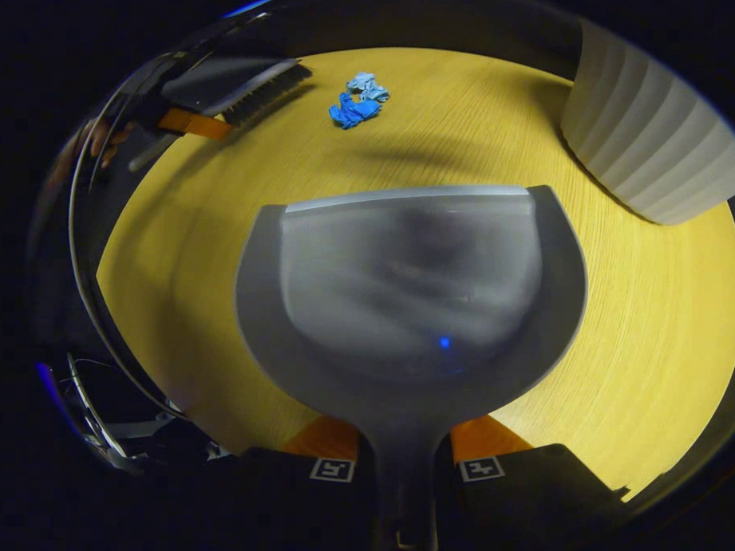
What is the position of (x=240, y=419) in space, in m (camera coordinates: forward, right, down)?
(0.168, -0.115, 0.136)

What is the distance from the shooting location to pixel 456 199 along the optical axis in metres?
0.16

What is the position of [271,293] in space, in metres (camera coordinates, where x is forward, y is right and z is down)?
(0.168, -0.067, 0.014)

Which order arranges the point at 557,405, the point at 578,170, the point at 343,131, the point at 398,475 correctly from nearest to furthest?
the point at 398,475 < the point at 557,405 < the point at 578,170 < the point at 343,131

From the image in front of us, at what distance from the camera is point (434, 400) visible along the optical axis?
116 millimetres

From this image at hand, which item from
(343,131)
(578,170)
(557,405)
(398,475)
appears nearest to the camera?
(398,475)

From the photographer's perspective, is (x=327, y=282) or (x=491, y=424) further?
(x=327, y=282)

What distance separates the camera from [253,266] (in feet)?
0.54

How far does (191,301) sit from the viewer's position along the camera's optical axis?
0.21 meters

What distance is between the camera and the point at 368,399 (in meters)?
0.12

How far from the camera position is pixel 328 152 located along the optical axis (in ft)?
0.73

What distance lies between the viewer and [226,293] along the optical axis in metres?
0.20

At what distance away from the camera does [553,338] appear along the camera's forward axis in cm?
10.5

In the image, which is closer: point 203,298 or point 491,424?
point 491,424

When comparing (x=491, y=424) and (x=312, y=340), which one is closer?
(x=491, y=424)

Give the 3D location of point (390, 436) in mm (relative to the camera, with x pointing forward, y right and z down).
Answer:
(94, 8, 82)

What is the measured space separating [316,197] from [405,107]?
0.16 meters

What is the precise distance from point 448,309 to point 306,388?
0.10 metres

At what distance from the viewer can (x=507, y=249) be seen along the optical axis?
0.486 ft

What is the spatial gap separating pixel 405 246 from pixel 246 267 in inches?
4.24

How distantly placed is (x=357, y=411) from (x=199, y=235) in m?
0.25

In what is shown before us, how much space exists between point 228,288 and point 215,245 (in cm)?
5.9

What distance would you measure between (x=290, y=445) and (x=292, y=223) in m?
0.17
